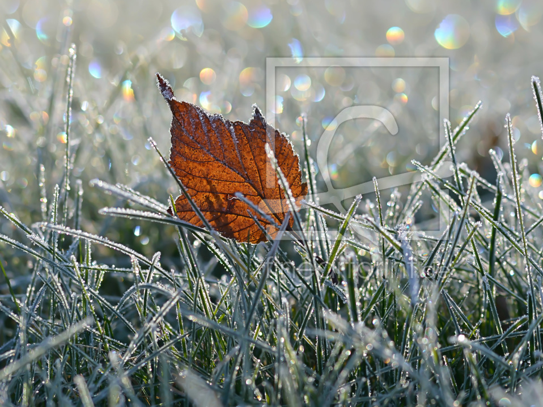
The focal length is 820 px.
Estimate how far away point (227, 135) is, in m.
0.234
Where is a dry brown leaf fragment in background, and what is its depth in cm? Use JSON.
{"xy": [230, 169], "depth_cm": 23.7}
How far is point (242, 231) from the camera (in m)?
0.240
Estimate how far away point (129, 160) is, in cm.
32.0
